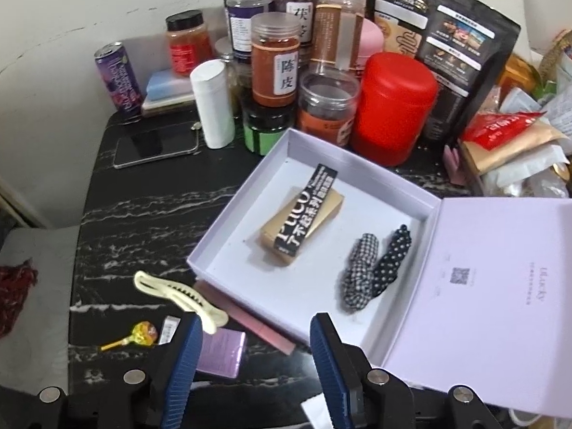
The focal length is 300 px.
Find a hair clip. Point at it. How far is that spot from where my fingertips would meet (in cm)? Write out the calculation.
Where the fingertips would meet: at (259, 322), depth ≈ 12.9 cm
Hair clip: at (181, 297), depth ≈ 31.3 cm
Ahead = object depth - fingertip depth = 31.3 - 12.9 = 18.4 cm
Right of the fingertips ≈ -8.3 cm
Down from the fingertips ≈ 2.6 cm
Distance = √(ahead² + right² + down²) = √(18.4² + (-8.3)² + 2.6²) = 20.4 cm
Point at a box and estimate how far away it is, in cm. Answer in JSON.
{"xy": [310, 144], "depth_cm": 37.4}
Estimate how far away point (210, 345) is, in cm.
29.6
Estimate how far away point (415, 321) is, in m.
0.24
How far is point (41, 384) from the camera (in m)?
0.53
